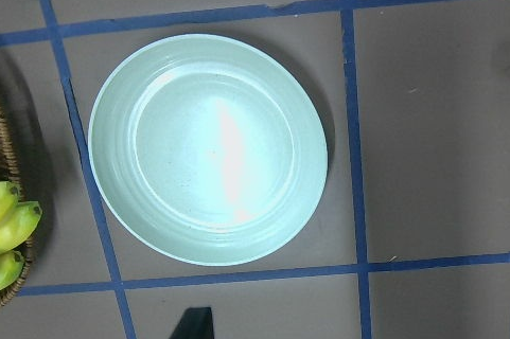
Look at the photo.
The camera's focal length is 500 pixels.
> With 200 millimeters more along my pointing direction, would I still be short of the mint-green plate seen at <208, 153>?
Yes
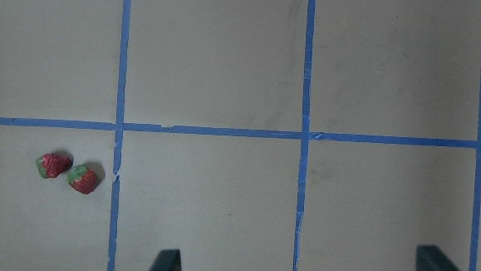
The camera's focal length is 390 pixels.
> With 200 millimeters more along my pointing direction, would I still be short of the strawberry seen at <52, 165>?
Yes
